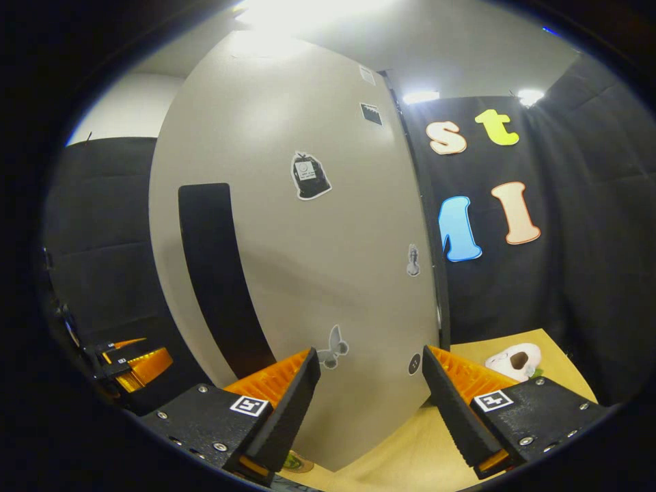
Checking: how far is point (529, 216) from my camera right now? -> 0.566 m
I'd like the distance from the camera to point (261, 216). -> 0.149 m
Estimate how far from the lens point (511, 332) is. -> 0.567 m
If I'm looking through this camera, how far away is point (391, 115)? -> 0.284 m
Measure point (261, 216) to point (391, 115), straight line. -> 0.294 m
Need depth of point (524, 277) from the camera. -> 0.563 m
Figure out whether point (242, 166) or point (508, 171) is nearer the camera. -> point (242, 166)
